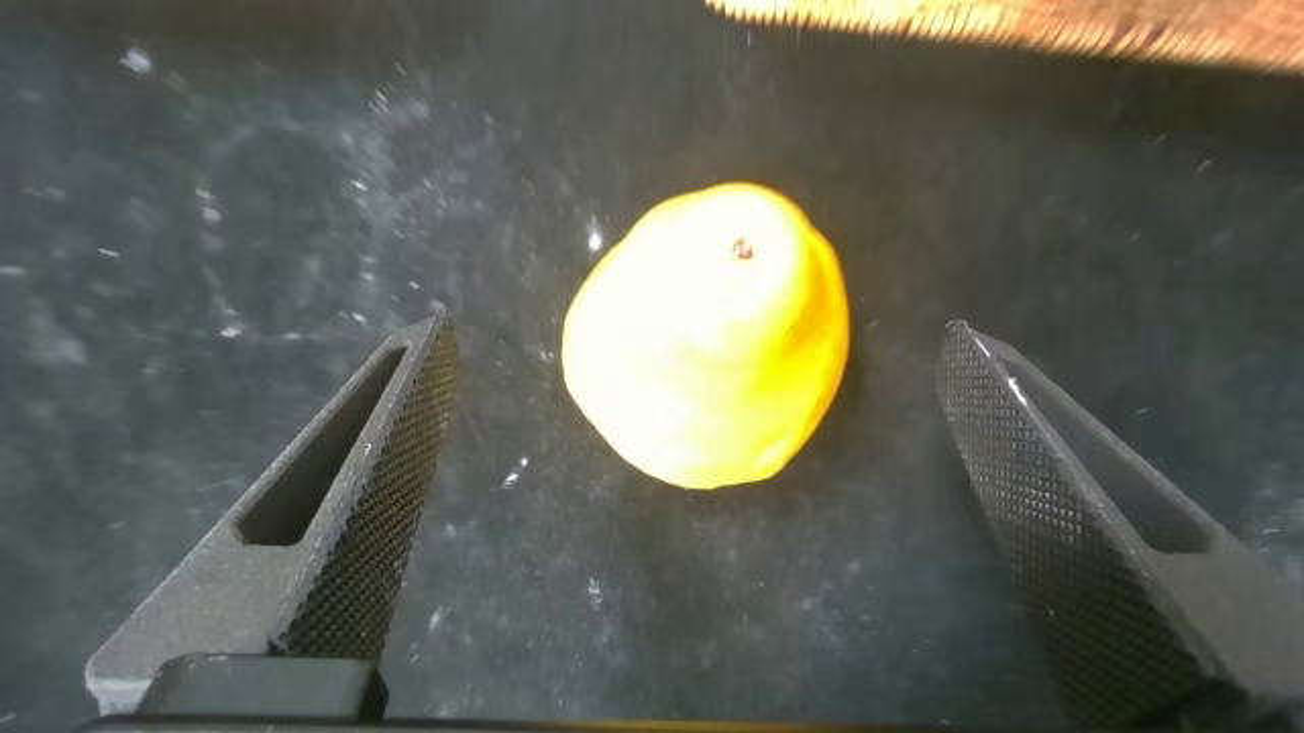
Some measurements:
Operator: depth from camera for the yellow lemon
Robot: Depth: 12.1 cm.
